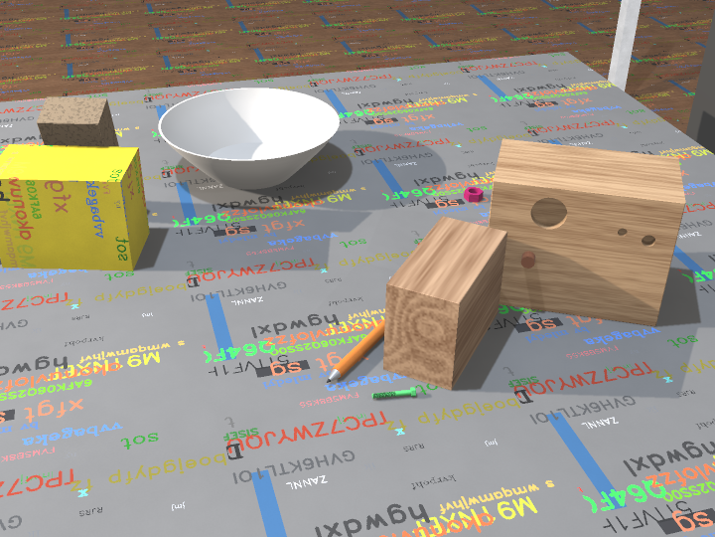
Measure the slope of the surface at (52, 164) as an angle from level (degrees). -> 0 degrees
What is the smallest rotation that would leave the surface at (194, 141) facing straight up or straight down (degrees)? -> 47 degrees
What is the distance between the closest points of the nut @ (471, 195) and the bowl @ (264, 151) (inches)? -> 4 in
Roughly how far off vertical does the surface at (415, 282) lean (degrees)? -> 90 degrees
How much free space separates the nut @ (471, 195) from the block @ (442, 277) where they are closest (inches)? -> 5 in
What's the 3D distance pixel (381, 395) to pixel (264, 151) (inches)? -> 12 in
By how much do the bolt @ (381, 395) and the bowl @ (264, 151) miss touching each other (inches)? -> 9 in
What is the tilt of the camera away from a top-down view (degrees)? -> 57 degrees
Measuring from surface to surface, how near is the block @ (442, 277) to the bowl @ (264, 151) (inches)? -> 6 in
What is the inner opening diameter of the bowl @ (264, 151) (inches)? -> 5 in
